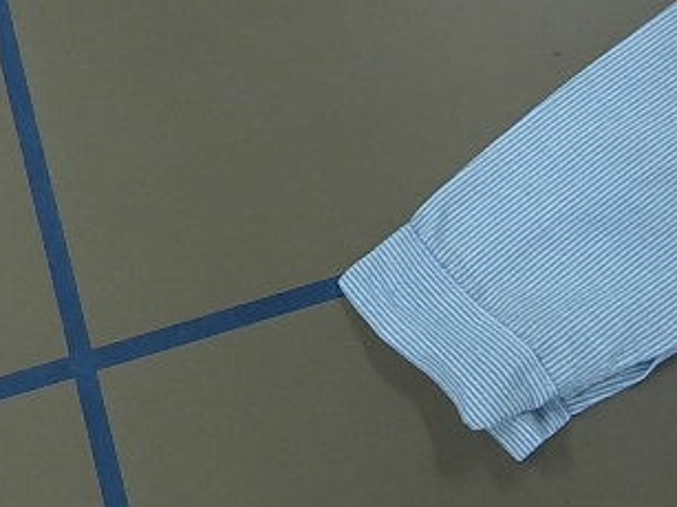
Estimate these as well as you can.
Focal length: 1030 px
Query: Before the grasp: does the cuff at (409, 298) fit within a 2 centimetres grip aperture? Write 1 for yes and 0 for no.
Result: 0
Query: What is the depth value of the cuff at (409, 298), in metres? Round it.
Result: It's about 0.47 metres away.
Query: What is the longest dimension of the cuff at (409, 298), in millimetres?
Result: Around 113 millimetres long.
